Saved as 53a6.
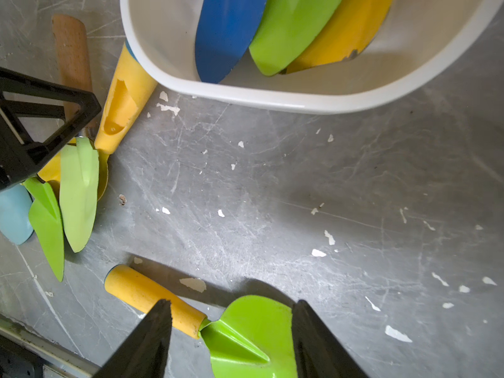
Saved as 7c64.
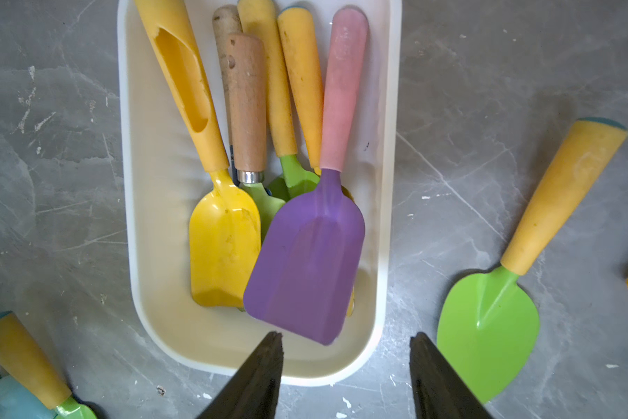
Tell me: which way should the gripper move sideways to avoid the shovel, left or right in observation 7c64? left
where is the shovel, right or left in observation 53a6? right
